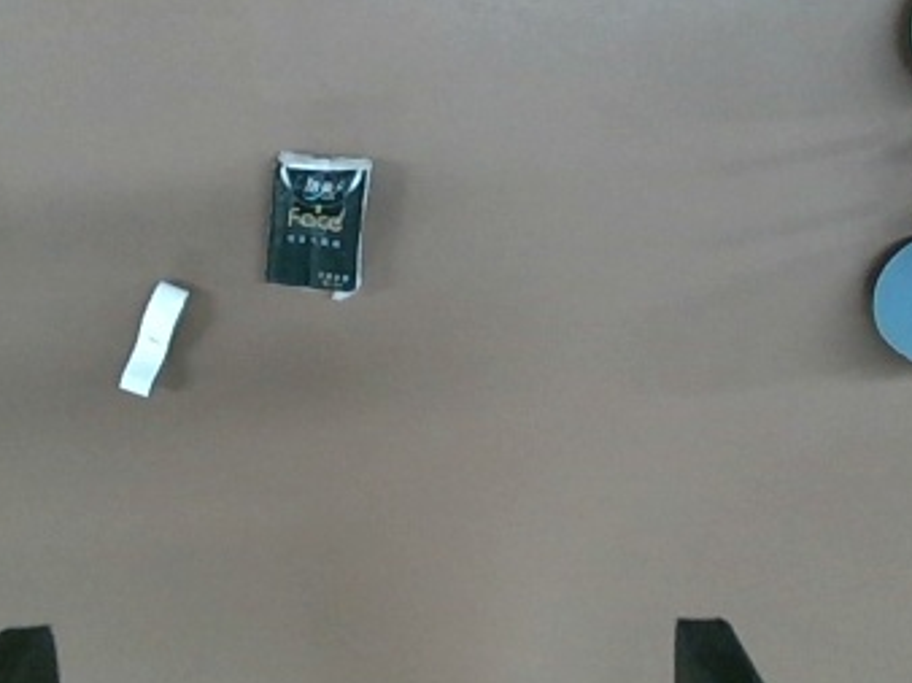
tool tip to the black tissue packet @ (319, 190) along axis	43.2cm
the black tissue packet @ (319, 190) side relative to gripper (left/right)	left
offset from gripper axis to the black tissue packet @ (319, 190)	5.2cm to the left, then 5.0cm up
